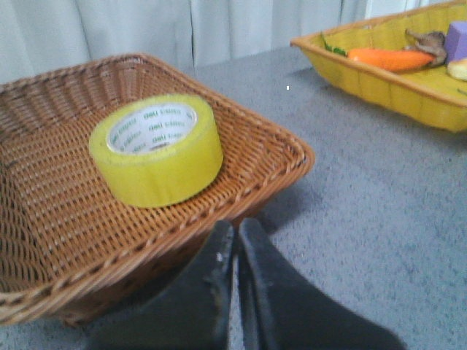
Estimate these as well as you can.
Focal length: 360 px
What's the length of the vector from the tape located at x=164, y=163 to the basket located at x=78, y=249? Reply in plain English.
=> About 9.2 cm, straight-line.
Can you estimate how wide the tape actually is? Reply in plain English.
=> My estimate is 10.3 cm.
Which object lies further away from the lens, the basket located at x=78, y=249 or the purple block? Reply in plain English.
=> It's the purple block.
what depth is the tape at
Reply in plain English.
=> That's 28.1 cm.
